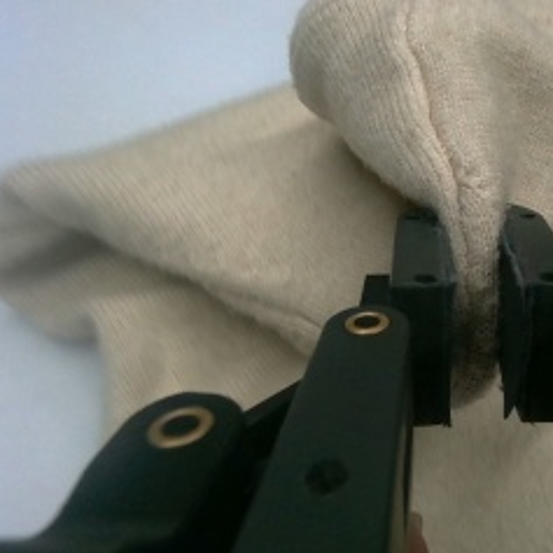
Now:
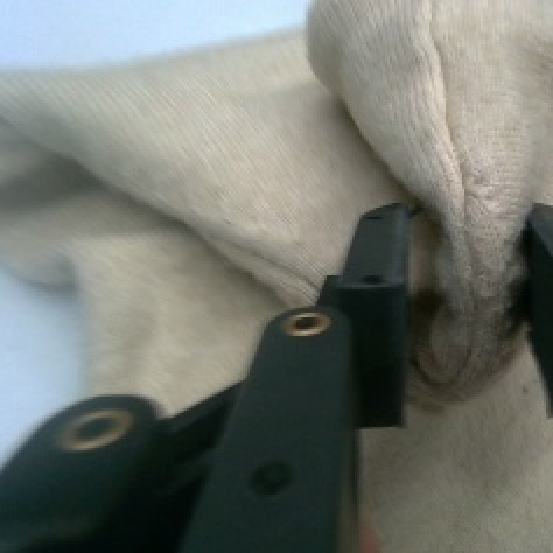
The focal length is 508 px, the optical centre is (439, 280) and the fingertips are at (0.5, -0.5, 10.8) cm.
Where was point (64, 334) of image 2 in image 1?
[84, 383]
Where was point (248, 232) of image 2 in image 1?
[244, 280]
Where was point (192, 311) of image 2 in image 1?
[196, 357]
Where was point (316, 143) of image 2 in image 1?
[302, 191]
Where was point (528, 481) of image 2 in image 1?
[499, 496]
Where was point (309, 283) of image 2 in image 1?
[305, 318]
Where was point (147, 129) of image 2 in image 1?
[148, 198]
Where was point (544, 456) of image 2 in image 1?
[514, 472]
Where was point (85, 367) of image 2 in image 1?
[103, 412]
